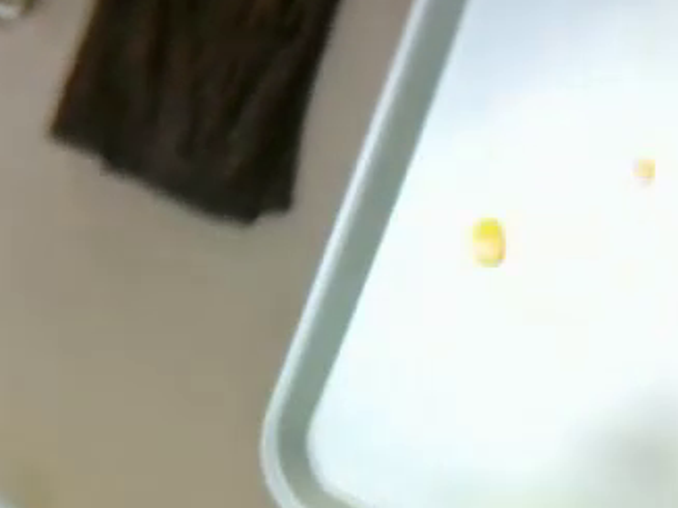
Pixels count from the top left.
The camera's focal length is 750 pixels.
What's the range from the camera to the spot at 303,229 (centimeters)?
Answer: 39.7
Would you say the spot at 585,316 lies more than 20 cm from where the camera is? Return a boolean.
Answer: true
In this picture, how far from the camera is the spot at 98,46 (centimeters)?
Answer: 43.4
